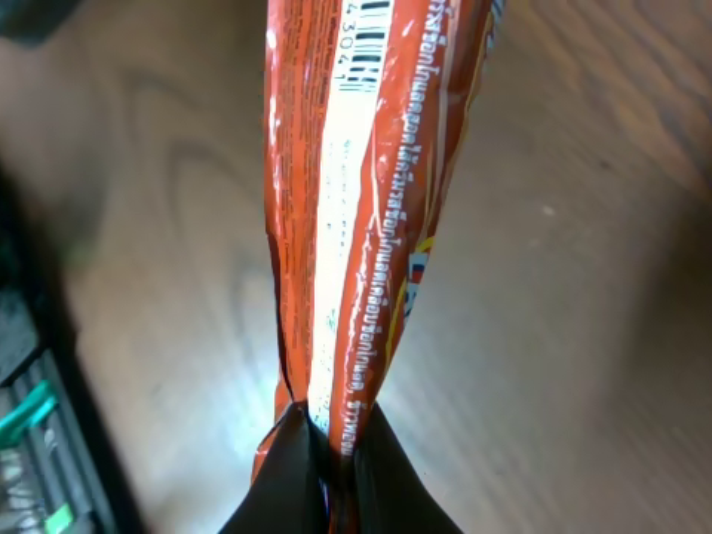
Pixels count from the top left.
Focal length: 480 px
farther target (the spot at <106, 435>, the spot at <312, 64>)	the spot at <106, 435>
the spot at <206, 241> distance from lens	0.346 metres
viewer distance to the spot at <209, 278>	0.340 metres
range to the spot at <198, 193>	0.356 metres
the spot at <36, 52>-the spot at <257, 217> closer to camera	the spot at <257, 217>
3D dist the spot at <312, 64> to the spot at <36, 52>	0.525 metres
